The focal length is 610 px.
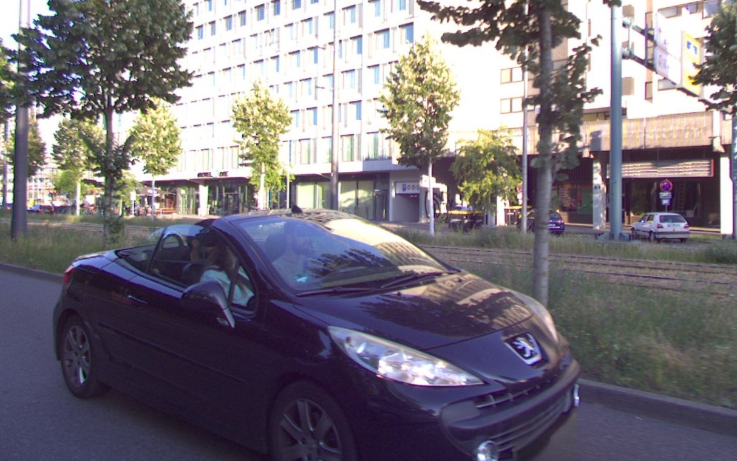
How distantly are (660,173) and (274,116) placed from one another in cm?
2328

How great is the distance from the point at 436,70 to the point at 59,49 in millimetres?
12027

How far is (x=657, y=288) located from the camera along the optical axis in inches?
345

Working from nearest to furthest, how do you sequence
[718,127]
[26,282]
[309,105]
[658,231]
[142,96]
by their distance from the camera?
[26,282], [142,96], [658,231], [718,127], [309,105]

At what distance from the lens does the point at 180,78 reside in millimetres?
12896

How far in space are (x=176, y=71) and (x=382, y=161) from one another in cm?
3796

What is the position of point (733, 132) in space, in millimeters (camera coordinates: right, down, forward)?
(17275, -4480, 27455)

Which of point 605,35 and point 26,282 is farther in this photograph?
point 26,282

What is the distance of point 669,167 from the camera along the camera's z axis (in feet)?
115

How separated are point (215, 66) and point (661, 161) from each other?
49095mm

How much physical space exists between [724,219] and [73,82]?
109 ft

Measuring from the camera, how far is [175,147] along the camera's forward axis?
34.9 meters

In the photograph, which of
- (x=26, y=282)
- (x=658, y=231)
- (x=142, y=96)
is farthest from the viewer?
(x=658, y=231)

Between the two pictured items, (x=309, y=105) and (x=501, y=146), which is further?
(x=309, y=105)

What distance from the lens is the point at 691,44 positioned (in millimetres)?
20111

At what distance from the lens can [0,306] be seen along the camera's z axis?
8457 mm

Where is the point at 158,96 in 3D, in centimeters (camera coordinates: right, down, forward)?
(-447, -278, 1301)

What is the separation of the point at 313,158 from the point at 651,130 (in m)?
31.2

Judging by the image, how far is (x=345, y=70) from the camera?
5320 cm

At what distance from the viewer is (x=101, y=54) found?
12.0 metres

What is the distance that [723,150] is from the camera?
31847mm

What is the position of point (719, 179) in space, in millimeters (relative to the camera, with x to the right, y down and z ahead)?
(22700, -3170, 37844)
